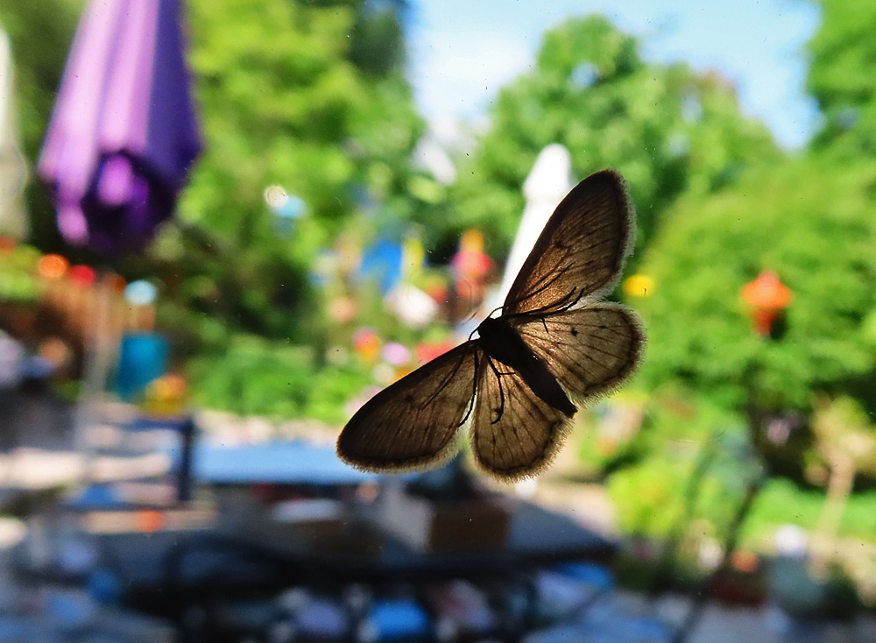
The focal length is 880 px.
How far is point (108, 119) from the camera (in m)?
3.49
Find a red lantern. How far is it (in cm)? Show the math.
Position in the image: (766, 300)
Edge pixels: (761, 335), (770, 270)
Size in pixels = √((770 - 761)² + (335 - 270)²) = 66 px
Physical size ≈ 25.0 cm
Distance = focal length × physical size / size in pixels = 880 × 25.0 / 66 = 333.3 cm
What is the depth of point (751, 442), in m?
4.35
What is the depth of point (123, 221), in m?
3.59
